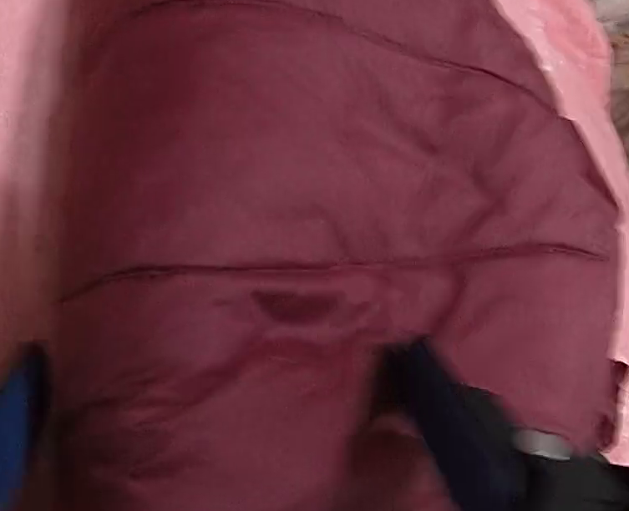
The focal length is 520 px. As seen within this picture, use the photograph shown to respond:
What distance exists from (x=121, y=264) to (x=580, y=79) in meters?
0.727

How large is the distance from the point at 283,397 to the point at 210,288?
0.088 feet

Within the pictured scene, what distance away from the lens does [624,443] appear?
1.124 ft

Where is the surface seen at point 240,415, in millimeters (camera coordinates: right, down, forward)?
(-13, 30, 94)

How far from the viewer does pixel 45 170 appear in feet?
0.384

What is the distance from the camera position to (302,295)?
0.103 metres

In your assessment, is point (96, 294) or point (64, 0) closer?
point (96, 294)

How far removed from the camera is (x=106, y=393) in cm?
8.6

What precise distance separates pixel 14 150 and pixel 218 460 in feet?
0.296

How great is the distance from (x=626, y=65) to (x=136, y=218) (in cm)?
97.7

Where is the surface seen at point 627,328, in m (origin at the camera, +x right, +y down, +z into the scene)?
(0.299, 0.075, 0.419)

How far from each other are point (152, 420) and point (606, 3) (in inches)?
37.03

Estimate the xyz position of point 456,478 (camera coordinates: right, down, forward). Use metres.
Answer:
(0.027, 0.041, 0.086)

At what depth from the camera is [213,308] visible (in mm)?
93

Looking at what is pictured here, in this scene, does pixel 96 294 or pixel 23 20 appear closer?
pixel 96 294

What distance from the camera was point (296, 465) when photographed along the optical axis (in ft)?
0.323

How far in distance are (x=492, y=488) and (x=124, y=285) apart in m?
0.074

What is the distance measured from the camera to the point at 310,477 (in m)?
0.099

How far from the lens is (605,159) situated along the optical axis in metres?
0.572

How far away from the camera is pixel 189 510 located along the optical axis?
8.5 centimetres
